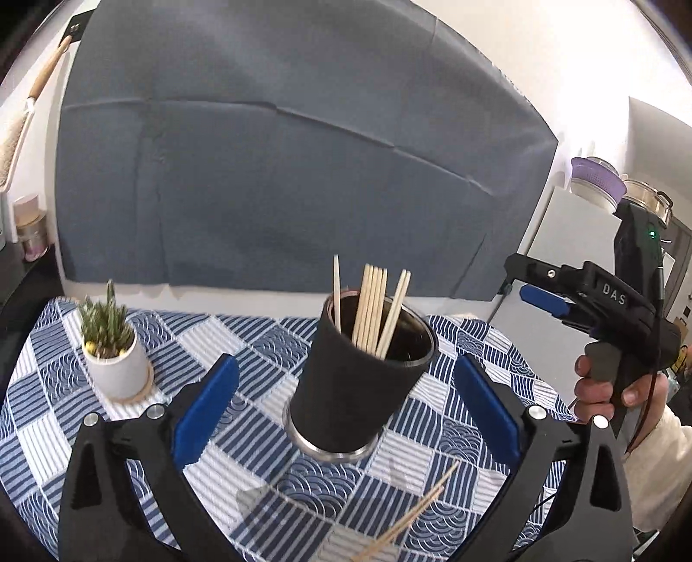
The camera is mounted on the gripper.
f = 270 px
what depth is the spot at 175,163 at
29.8 cm
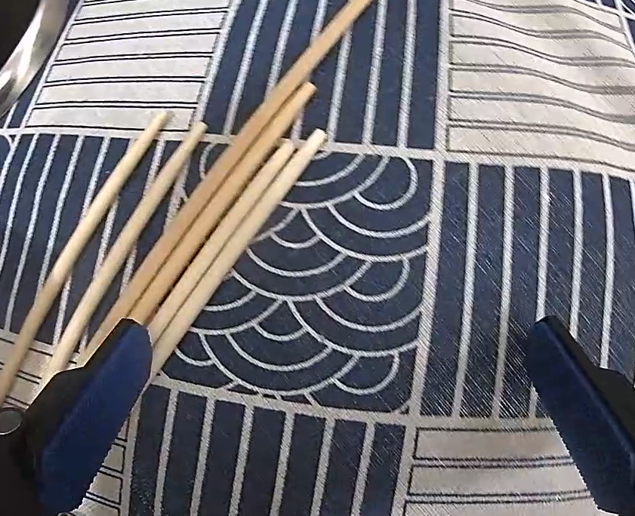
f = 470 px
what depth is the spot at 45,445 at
6.8 cm
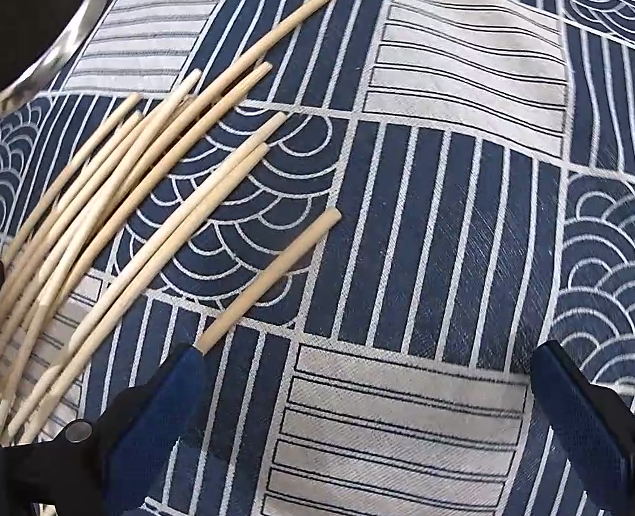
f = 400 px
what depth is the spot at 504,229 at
11.6 cm
